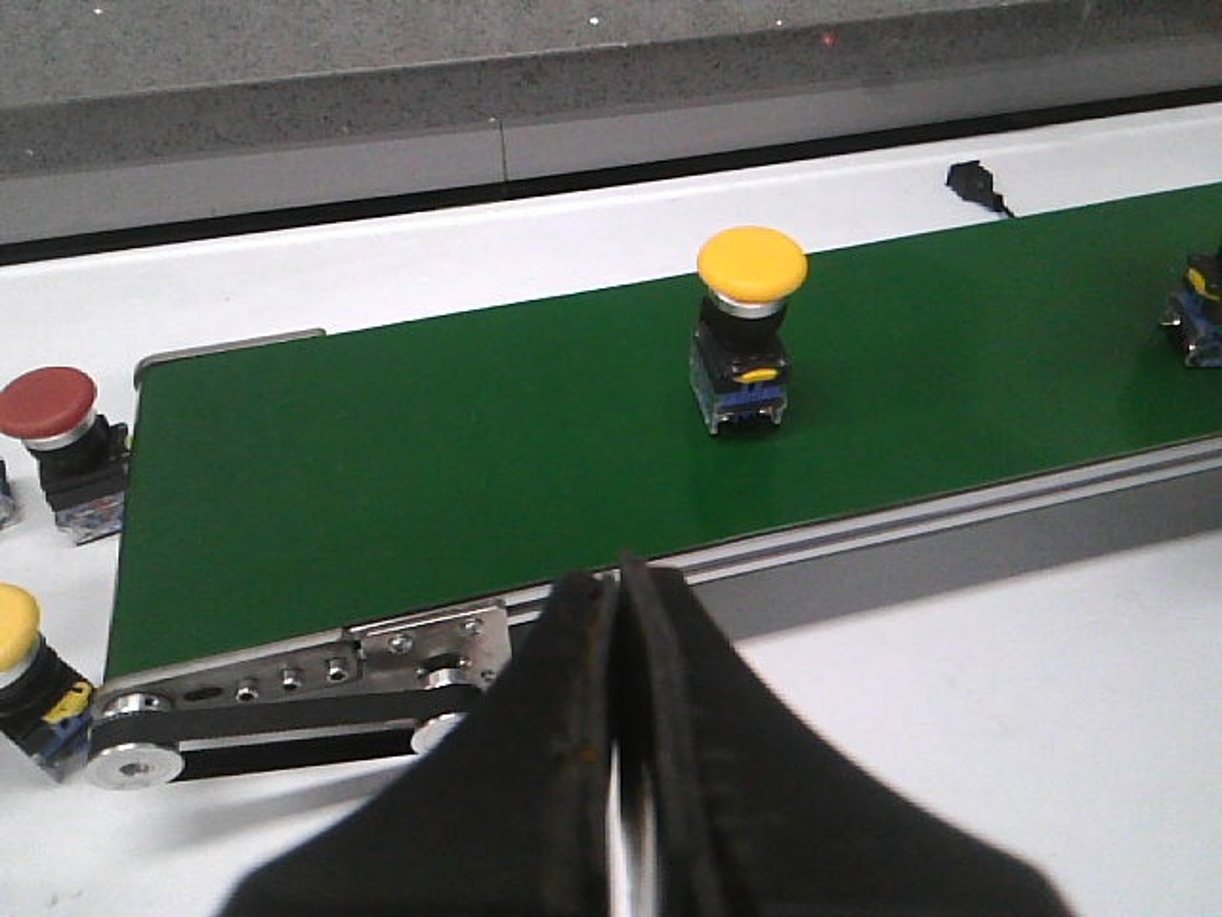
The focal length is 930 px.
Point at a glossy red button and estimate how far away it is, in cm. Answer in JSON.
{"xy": [44, 402], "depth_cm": 37.5}
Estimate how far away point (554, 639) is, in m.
0.097
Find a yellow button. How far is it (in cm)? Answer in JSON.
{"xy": [749, 262], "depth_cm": 31.2}
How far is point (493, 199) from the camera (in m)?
0.603
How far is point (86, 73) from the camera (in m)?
0.511
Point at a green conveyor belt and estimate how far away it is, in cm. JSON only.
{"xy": [325, 482], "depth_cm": 35.4}
